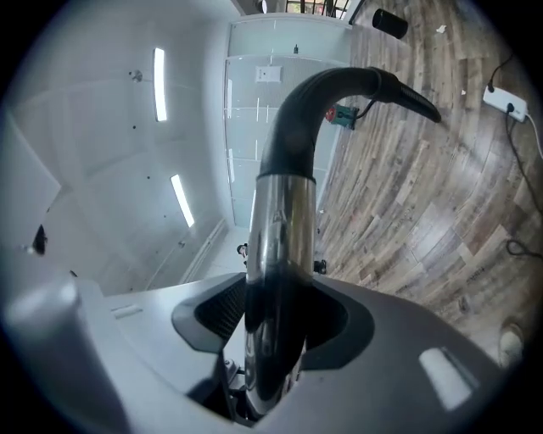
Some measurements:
How far away does the point at <191, 133> sit from the point where this was shot? A rough figure will do. 2.6 metres
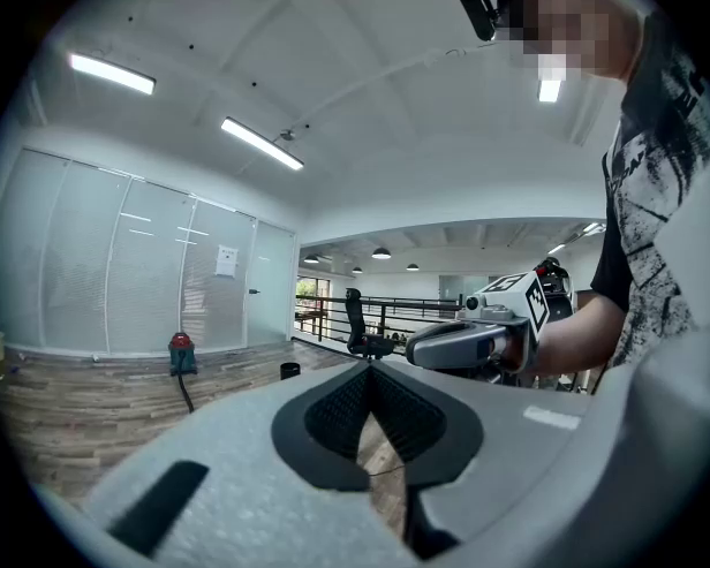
How far away does the point at <454, 222> sit from the point where this was shot? A rough figure will do. 2.1 metres
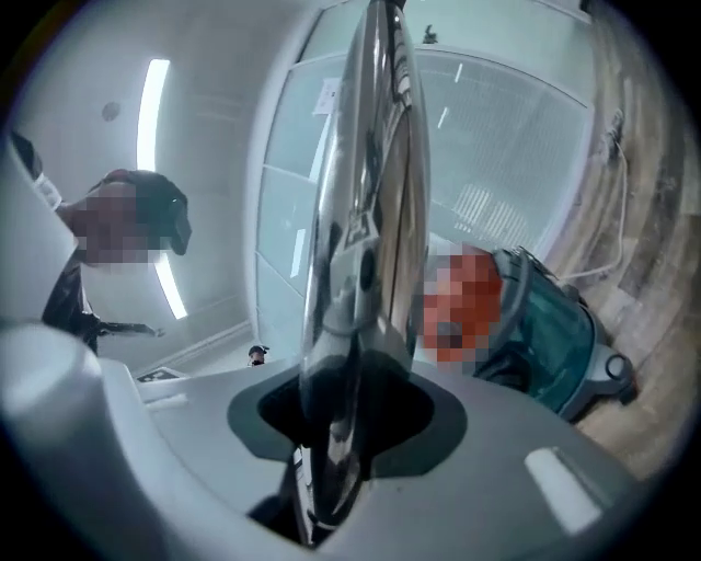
How far away does the point at <233, 281> sit from the point where this was shot? A rough figure will do. 2.9 metres
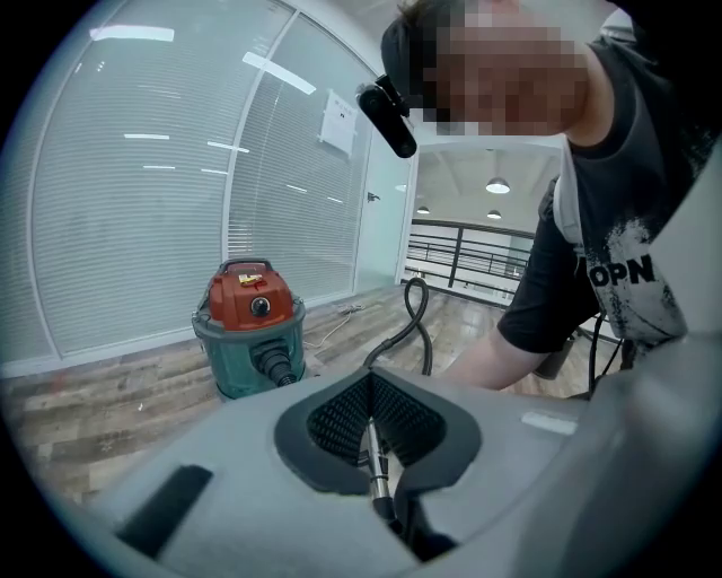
How far away does the vacuum cleaner at pixel <249, 327> sit from the point where this was shot? A rough figure will do. 0.3 metres
